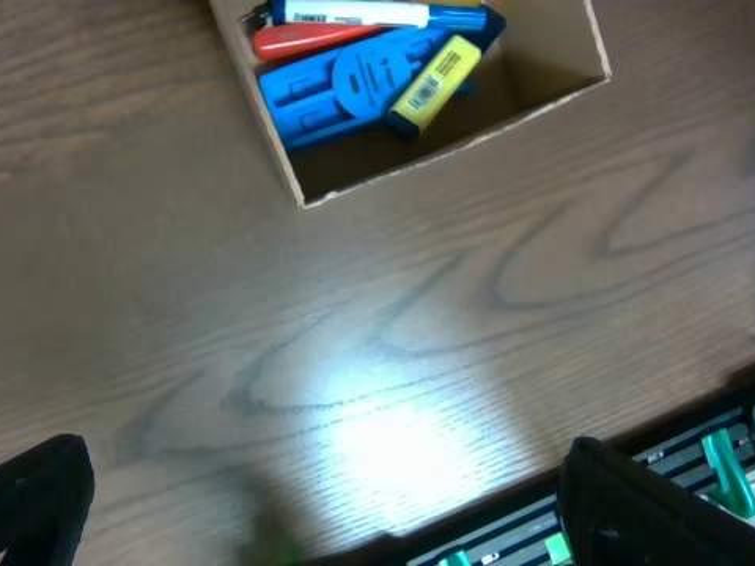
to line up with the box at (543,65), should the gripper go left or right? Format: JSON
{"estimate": "right"}
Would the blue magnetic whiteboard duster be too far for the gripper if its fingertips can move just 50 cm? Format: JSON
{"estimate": false}
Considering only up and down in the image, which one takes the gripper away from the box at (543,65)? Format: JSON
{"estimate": "down"}
